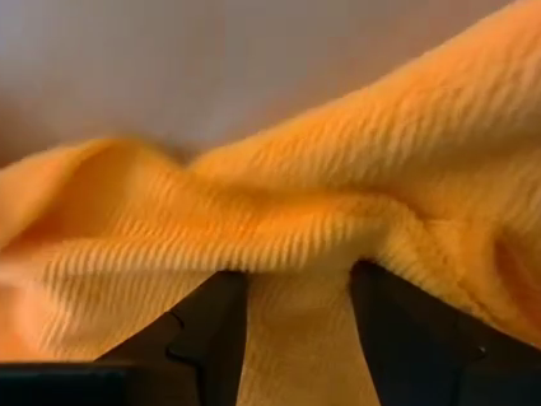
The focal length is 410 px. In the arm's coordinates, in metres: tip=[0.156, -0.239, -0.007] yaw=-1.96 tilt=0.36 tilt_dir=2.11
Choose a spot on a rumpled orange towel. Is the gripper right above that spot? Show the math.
Rumpled orange towel: pixel (368, 218)
Spot straight below the gripper: (307, 280)
Offset right in the picture ≈ 0.013 m
Offset up in the picture ≈ 0.024 m
Picture right, in the arm's axes = (cos(yaw), sin(yaw)) = (cos(-1.96), sin(-1.96)) = (-0.379, -0.925)
Picture up, in the arm's axes = (-sin(yaw), cos(yaw)) = (0.925, -0.379)
Move = offset right × picture right + offset up × picture up = 0.013 × (-0.379, -0.925) + 0.024 × (0.925, -0.379) = (0.017, -0.021) m
Target = tip + move = (0.156, -0.239) + (0.017, -0.021) = (0.173, -0.260) m
Length of the move = √(0.017² + (-0.021)²) = 0.027 m
Lined up (within 0.02 m)? 0.027 ≥ 0.02, so no
